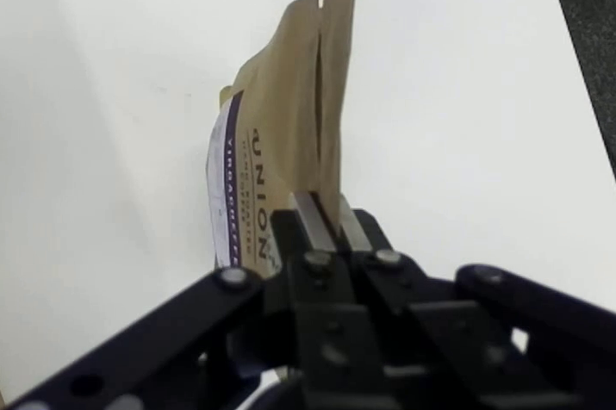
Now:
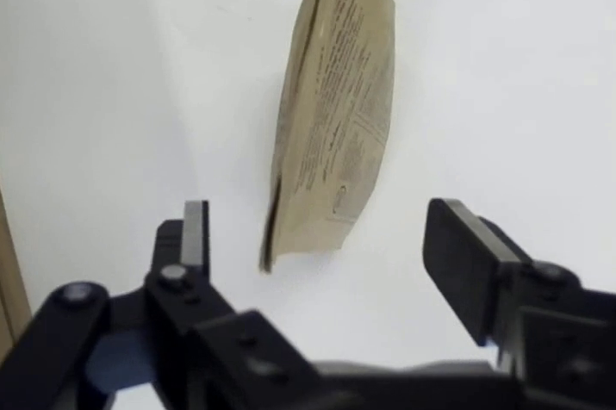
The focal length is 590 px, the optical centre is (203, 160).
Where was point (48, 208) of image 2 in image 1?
[14, 301]
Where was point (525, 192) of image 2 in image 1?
[468, 229]
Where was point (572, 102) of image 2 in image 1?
[499, 139]
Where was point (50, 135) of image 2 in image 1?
[8, 229]
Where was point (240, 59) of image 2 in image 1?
[185, 134]
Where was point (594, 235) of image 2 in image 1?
[535, 261]
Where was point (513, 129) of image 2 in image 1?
[449, 171]
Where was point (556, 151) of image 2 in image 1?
[491, 186]
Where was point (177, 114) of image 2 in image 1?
[130, 195]
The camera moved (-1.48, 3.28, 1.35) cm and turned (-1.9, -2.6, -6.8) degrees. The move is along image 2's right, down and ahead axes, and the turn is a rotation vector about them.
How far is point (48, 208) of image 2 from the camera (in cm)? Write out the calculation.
Match in image 1: (14, 301)
Lens distortion: small
Corrected for the turn = (14, 301) rotated by (1.9, 2.6, 6.8) degrees = (30, 257)
Parallax in y = 257 − 208 = 49 px
Pixels from centre = 257 − 160 = 97 px
Depth = (focal length × move down − pixels from centre × move ahead) ÷ parallax = (590 × 3.28 − 97 × 1.35) ÷ 49 = (1935.2 − 130.95) ÷ 49 = 1804.25 ÷ 49 = 36.8 cm
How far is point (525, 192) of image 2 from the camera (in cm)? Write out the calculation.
Match in image 1: (468, 229)
Lens distortion: small
Corrected for the turn = (468, 229) rotated by (1.9, 2.6, 6.8) degrees = (490, 244)
Parallax in y = 244 − 192 = 52 px
Pixels from centre = 244 − 160 = 84 px
Depth = (focal length × move down − pixels from centre × move ahead) ÷ parallax = (590 × 3.28 − 84 × 1.35) ÷ 52 = (1935.2 − 113.4) ÷ 52 = 1821.8 ÷ 52 = 35.0 cm
